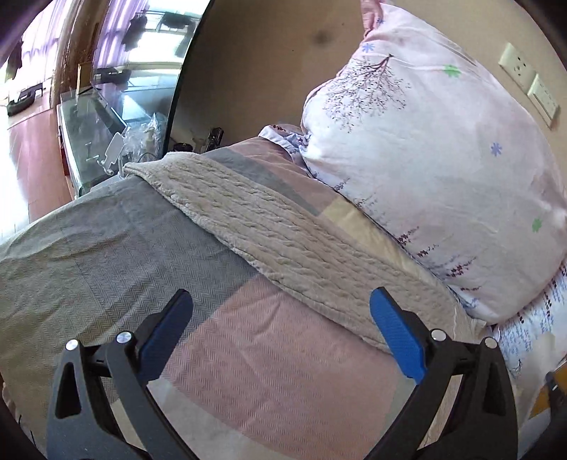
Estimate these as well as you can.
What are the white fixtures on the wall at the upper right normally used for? Plugging in electrical devices
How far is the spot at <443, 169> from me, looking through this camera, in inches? 7.9 inches
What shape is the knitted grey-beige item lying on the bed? A long, narrow strip
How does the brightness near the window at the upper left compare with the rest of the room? Much brighter, washed out
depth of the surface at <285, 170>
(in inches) 11.3 inches
